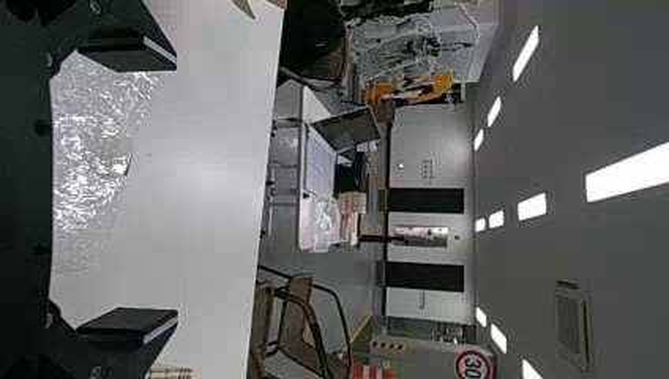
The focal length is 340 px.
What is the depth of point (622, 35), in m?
2.886
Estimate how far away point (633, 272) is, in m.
2.649
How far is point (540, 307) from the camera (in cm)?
458.2
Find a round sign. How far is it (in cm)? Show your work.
Location: (474, 363)
Opposite edges: (455, 363), (491, 363)
Size in the image = 491 − 455 = 36 px
True size ≈ 44.0 cm
Distance = focal length × true size / size in the image = 340 × 44.0 / 36 = 415.6 cm
